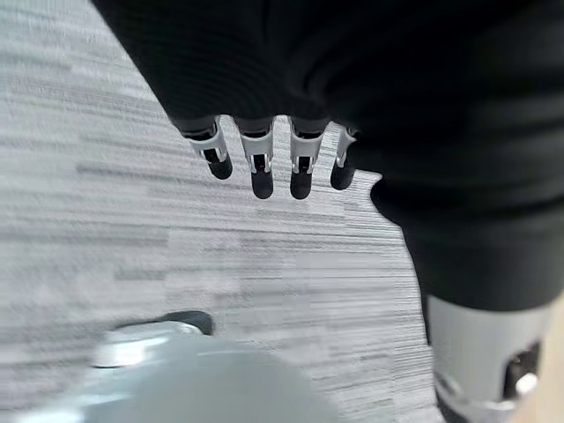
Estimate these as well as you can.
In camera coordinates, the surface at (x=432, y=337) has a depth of 77 millimeters.
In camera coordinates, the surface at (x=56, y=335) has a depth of 458 millimeters.
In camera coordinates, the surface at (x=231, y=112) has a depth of 81 millimeters.
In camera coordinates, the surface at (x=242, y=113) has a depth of 81 millimeters.
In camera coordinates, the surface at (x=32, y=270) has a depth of 460 millimeters.
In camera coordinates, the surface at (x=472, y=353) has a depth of 69 millimeters.
